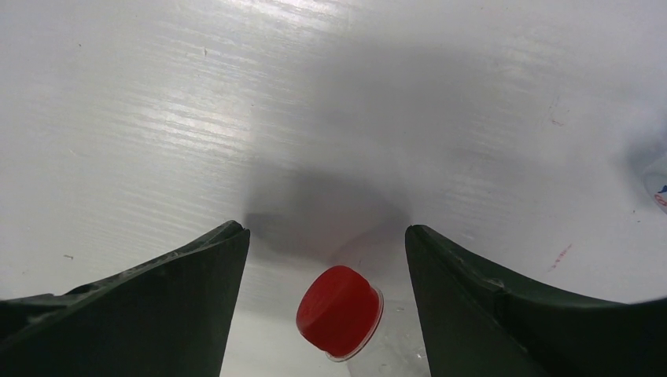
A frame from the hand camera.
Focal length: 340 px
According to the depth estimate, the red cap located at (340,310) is 13.5 centimetres from the camera.
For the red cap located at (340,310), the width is 3.2 centimetres.
